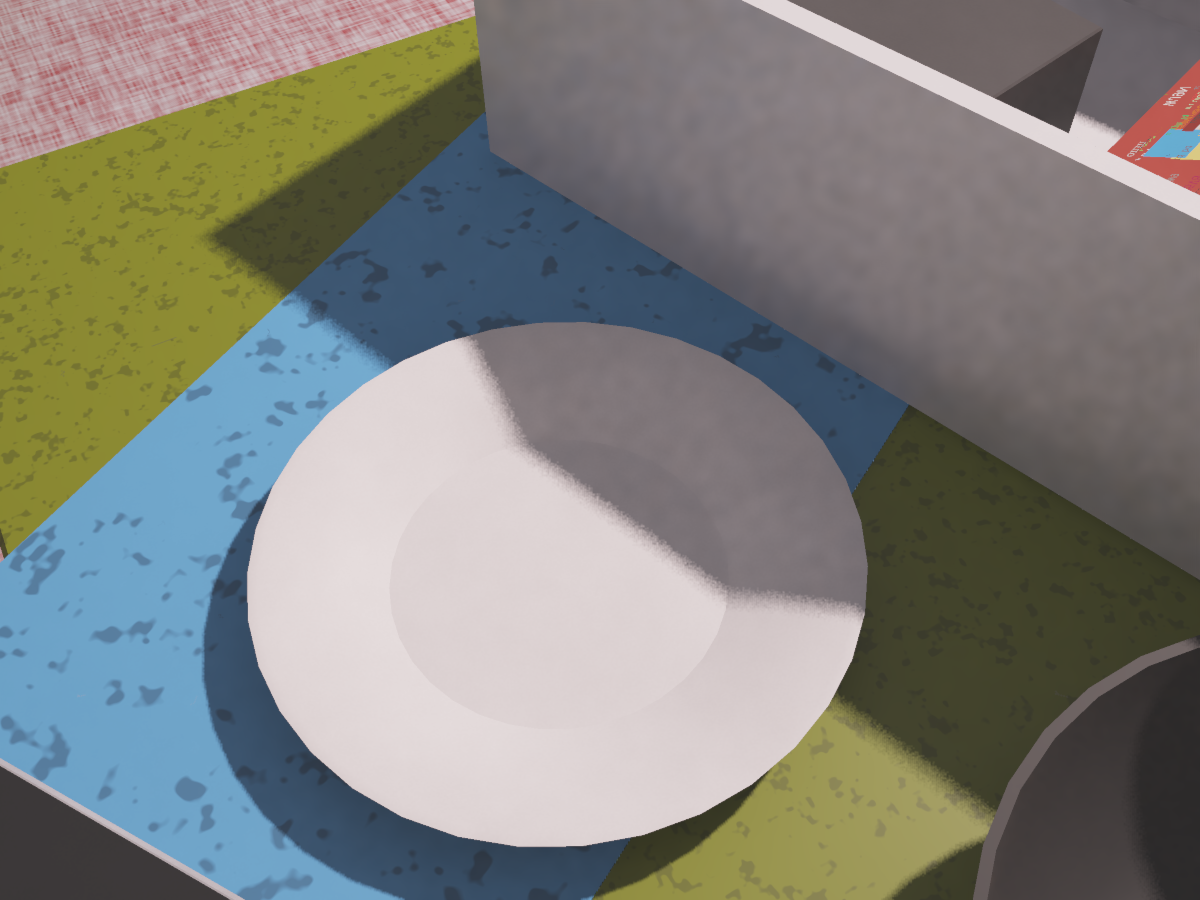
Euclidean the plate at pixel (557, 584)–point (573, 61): 185 mm
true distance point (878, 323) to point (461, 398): 139 mm
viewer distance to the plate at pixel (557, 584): 399 mm
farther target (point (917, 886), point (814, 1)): point (814, 1)
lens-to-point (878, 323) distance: 430 mm
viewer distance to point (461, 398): 434 mm
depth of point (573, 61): 456 mm
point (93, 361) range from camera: 466 mm
